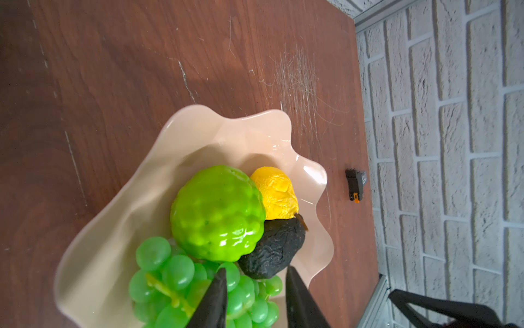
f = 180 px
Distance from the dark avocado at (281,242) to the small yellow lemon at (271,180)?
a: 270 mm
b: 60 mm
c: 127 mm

b

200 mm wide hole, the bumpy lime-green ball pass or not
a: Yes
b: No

a

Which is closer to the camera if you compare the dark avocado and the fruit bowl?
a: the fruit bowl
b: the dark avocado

a

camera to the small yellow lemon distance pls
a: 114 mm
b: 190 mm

b

